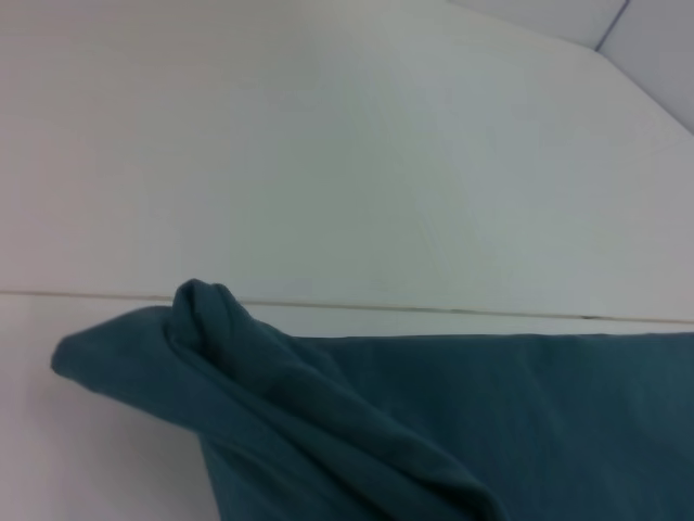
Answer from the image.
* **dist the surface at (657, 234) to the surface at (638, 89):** 46.1cm
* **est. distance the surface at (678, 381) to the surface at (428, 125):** 28.8cm
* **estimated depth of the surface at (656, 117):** 89.4cm
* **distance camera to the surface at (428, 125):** 58.3cm
